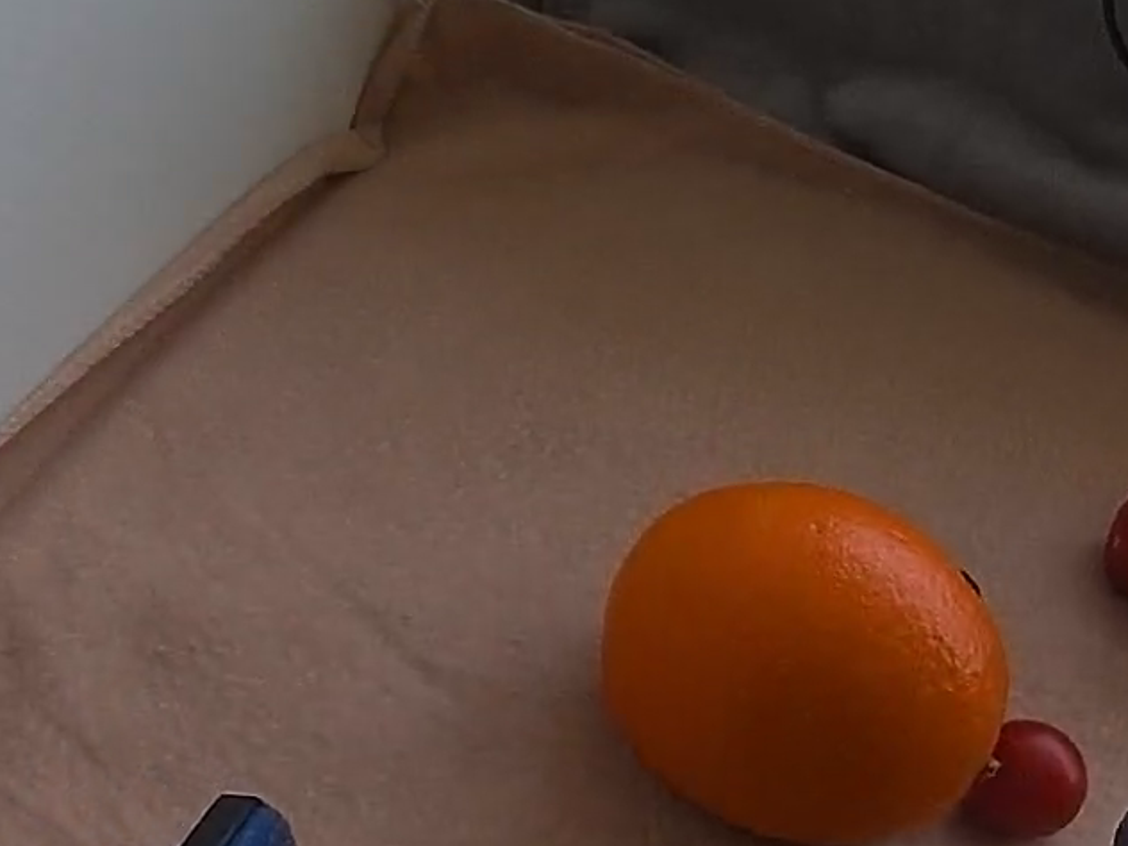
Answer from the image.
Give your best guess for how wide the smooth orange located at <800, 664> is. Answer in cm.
7.2 cm
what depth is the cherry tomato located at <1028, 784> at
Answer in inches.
8.1 in
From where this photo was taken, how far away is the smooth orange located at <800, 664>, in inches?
6.8 in
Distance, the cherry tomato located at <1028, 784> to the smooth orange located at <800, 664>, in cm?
6.6 cm
